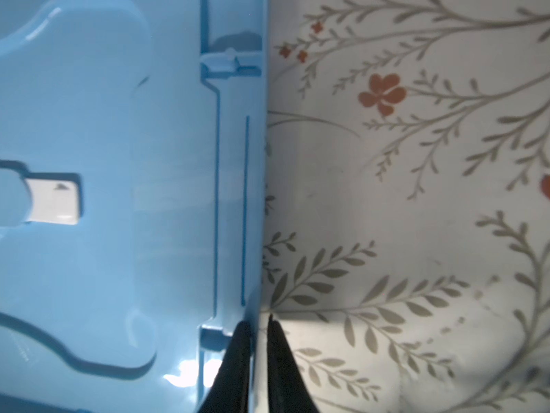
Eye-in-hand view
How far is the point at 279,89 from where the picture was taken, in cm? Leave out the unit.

9.1

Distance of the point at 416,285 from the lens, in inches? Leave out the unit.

3.8

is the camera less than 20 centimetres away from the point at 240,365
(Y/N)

Y.

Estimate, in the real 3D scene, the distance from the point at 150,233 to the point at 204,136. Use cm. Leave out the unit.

4.7

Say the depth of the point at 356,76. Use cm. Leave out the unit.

8.8

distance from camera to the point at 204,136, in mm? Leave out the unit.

93

